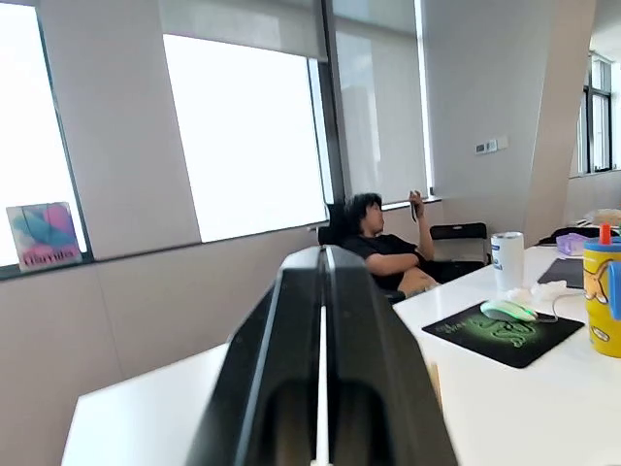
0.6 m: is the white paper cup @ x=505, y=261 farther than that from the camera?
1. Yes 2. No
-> 1
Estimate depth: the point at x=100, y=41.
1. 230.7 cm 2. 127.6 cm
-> 2
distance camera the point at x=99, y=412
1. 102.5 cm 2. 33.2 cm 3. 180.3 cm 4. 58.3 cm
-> 4
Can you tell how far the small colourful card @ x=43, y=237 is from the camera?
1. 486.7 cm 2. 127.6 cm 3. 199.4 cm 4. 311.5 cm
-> 2
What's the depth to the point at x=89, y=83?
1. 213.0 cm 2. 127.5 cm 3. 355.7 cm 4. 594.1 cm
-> 2
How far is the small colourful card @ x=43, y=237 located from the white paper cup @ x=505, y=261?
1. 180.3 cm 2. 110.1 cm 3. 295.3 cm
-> 1
